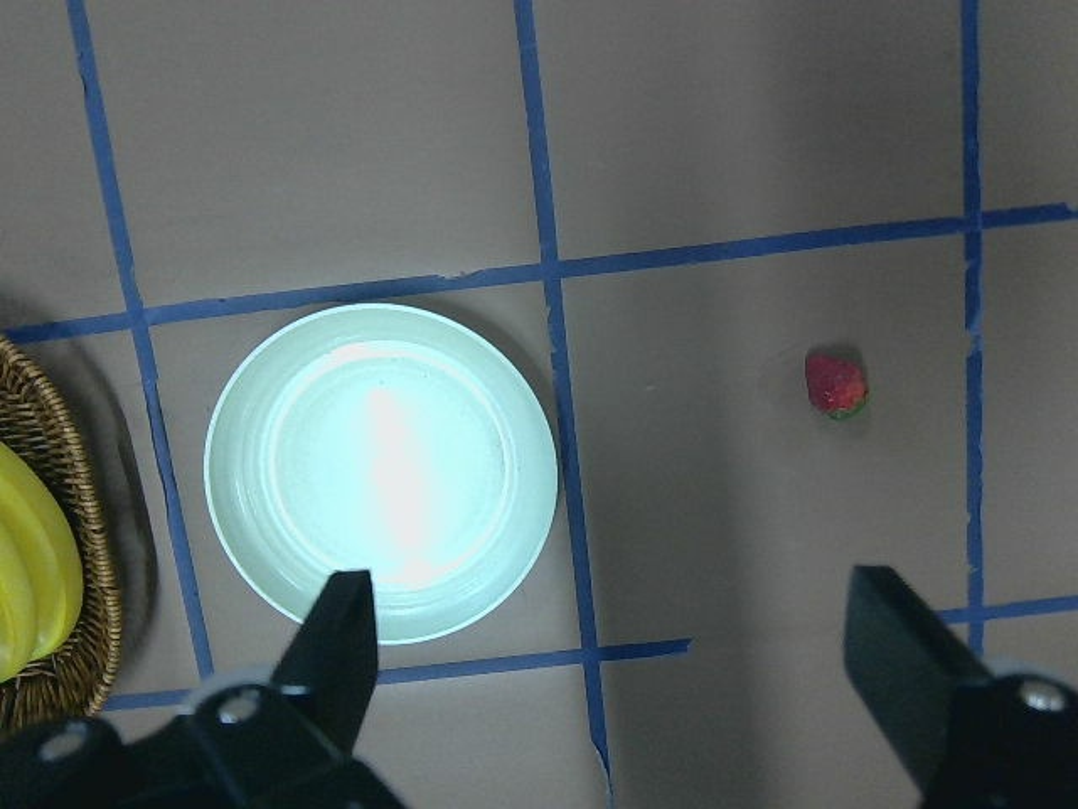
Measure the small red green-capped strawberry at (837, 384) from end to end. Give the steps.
True size ≈ 3.4 cm
Endpoints: (837, 358), (837, 418)
Size in the image = 418 - 358 = 60 px
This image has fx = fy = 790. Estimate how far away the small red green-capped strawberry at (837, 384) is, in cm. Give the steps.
Distance from the camera = focal length * true size / size in the image = 790 * 3.4 / 60 = 44.8 cm
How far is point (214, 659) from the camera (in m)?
0.49
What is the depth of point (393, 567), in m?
0.47
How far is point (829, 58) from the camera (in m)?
0.43
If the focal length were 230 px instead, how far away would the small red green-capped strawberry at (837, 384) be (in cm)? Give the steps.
Distance from the camera = focal length * true size / size in the image = 230 * 3.4 / 60 = 13.0 cm
